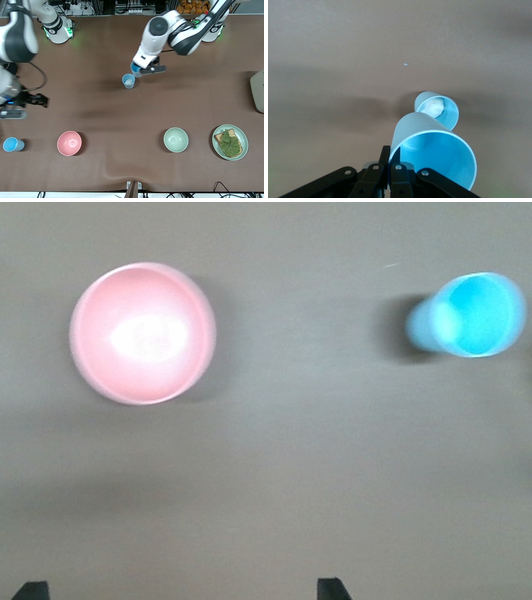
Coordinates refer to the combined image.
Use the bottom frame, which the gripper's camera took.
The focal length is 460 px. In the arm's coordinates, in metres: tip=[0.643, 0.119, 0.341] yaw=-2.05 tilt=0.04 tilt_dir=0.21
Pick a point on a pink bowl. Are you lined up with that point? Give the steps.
Pink bowl: pixel (143, 334)
Going straight down, the gripper lands at: (212, 448)
Error right in the image ≈ -0.070 m
Error up in the image ≈ 0.125 m
Image right, in the arm's axes = (cos(yaw), sin(yaw)) = (cos(-2.05), sin(-2.05)) = (-0.461, -0.887)
Image up, in the arm's axes = (-sin(yaw), cos(yaw)) = (0.887, -0.461)
Move = error right * image right + error up * image up = -0.070 * (-0.461, -0.887) + 0.125 * (0.887, -0.461) = (0.143, 0.004) m
Goal = tip + move = (0.643, 0.119) + (0.143, 0.004) = (0.786, 0.123) m
Distance to move = sqrt(0.143^2 + 0.004^2) = 0.143 m
Lined up (within 0.02 m)? 0.143 >= 0.02, so no
